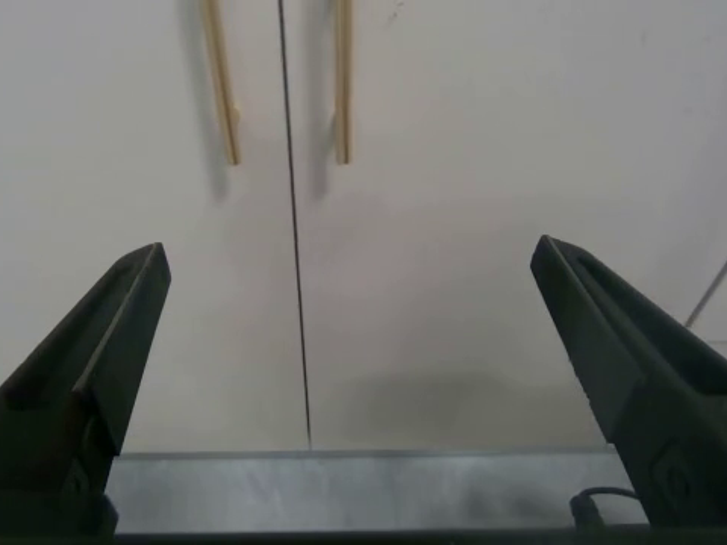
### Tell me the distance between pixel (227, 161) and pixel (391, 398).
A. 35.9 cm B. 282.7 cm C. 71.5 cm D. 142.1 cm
A

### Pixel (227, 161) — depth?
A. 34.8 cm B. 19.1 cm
A

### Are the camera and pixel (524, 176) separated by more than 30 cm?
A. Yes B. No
A

